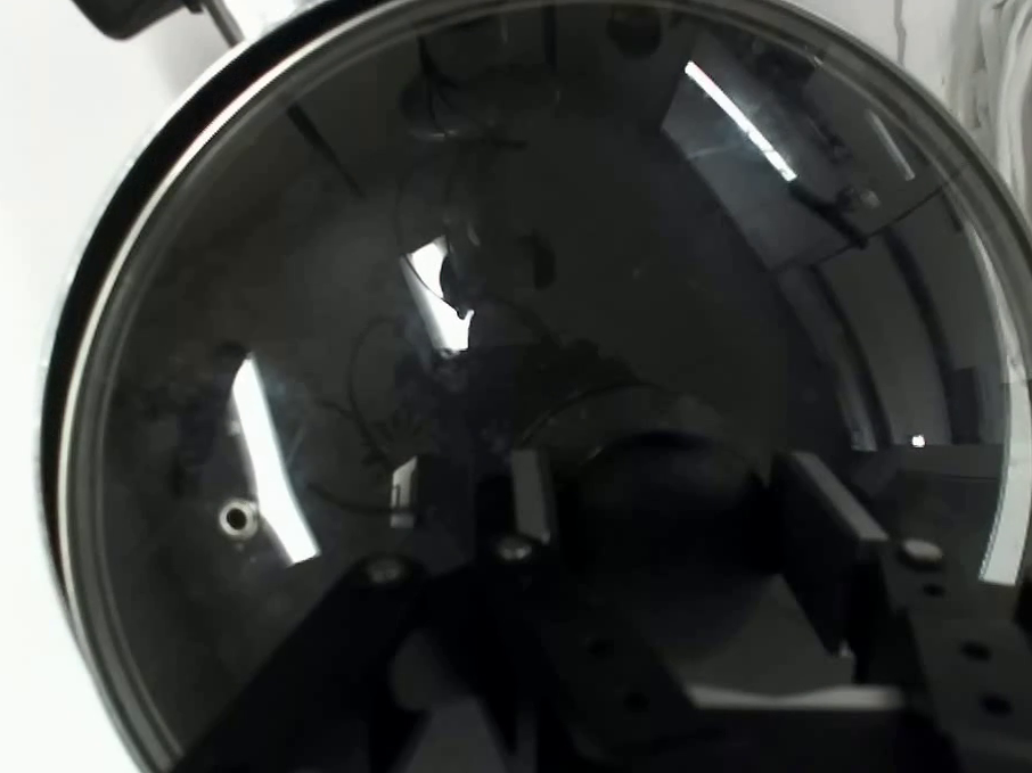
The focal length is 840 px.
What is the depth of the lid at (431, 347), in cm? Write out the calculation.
True size: about 23.5 cm
Opposite edges: (61, 432), (1016, 215)
Size in pixels = sqrt((1016 - 61)^2 + (432 - 215)^2) = 979 px
Distance = focal length * true size / size in pixels = 840 * 23.5 / 979 = 20.2 cm
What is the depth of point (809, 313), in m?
0.21
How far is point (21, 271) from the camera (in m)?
0.29
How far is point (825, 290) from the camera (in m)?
0.21
